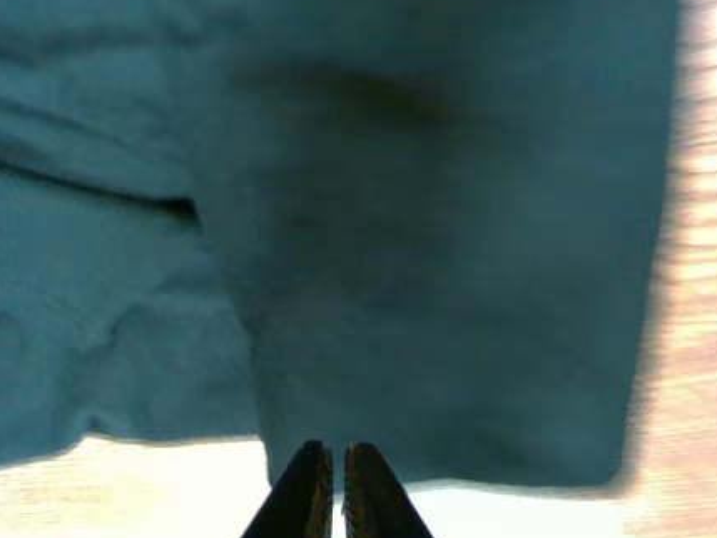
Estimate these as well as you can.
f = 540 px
The spot at pixel [547, 181] lies at roughly 7.0 inches from the camera.
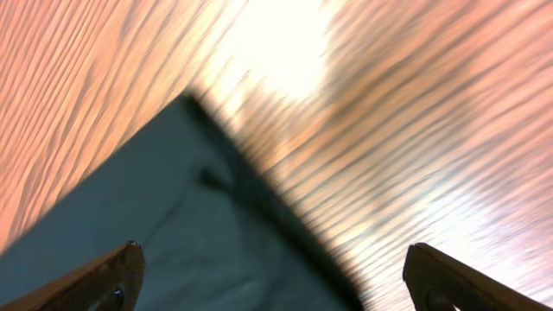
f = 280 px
The spot at pixel [262, 242] lies at roughly 7.4 inches from the camera.
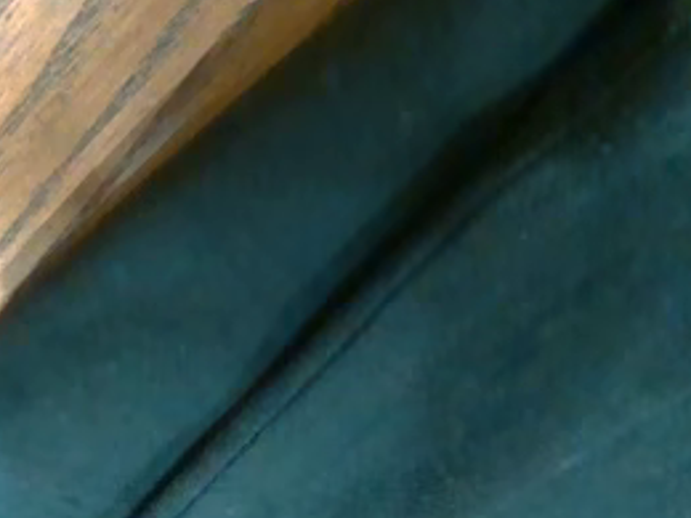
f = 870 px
The spot at pixel [511, 33] lies at roughly 5.3 inches from the camera.
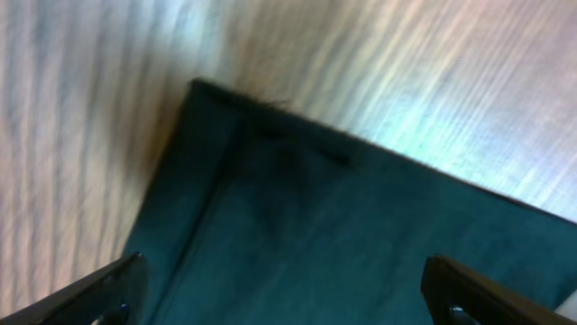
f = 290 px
The spot at pixel [258, 237] lies at roughly 6.9 inches from the camera.
